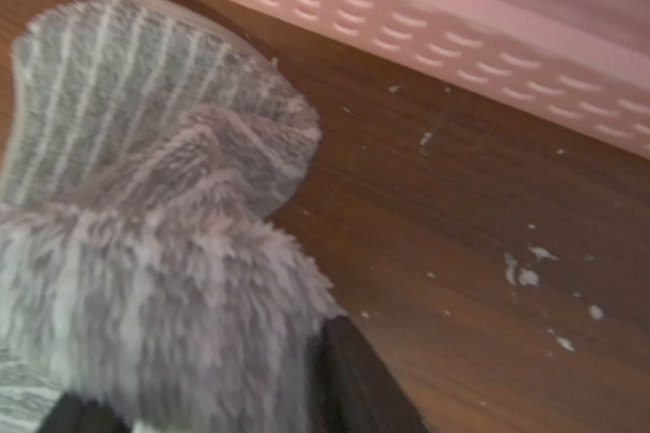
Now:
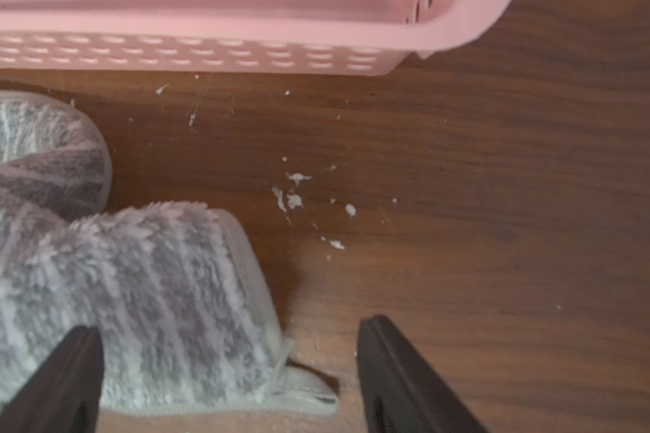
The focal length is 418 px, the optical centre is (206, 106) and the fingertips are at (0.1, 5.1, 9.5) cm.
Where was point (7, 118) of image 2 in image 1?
[197, 50]
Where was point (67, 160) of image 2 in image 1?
[290, 142]
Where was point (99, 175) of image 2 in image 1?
[305, 170]
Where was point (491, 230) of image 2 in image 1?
out of view
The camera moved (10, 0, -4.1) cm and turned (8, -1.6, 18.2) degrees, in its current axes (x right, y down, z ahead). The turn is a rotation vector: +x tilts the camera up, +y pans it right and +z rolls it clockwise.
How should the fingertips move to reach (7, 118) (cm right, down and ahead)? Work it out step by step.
Same point in image 1: (197, 50)
Lens distortion: small
Corrected for the turn = (197, 50) rotated by (-8, 1.6, -18.2) degrees = (201, 111)
Parallax in x = 201 - 7 = 194 px
Pixels from centre = 201 - 206 = -5 px
Depth = (focal length * move right - pixels from centre * move ahead) / parallax = (418 * 10 - (-5) * (-4.1)) / 194 = (4180 - 20.5) / 194 = 4159.5 / 194 = 21.4 cm
Right of the camera = (x - centre x) * depth / focal length = (7 - 206) * 21.4 / 418 = -10.2 cm
Down from the camera = (y - centre y) * depth / focal length = (118 - 106) * 21.4 / 418 = 0.6 cm
Offset = (right, down, depth) - fingertips = (-10.2, 0.6, 21.4) - (0.1, 5.1, 9.5) = (-10.3, -4.5, 11.9) cm
Between the fingers? no
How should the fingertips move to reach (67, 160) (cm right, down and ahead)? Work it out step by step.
Same point in image 1: (290, 142)
Lens distortion: small
Corrected for the turn = (290, 142) rotated by (-8, 1.6, -18.2) degrees = (320, 170)
Parallax in x = 320 - 67 = 253 px
Pixels from centre = 320 - 206 = 114 px
Depth = (focal length * move right - pixels from centre * move ahead) / parallax = (418 * 10 - 114 * (-4.1)) / 253 = (4180 - (-467.4)) / 253 = 4647.4 / 253 = 18.4 cm
Right of the camera: about -6.2 cm
Down from the camera: about 2.2 cm
Offset = (right, down, depth) - fingertips = (-6.2, 2.2, 18.4) - (0.1, 5.1, 9.5) = (-6.3, -2.9, 8.9) cm
Between the fingers? no
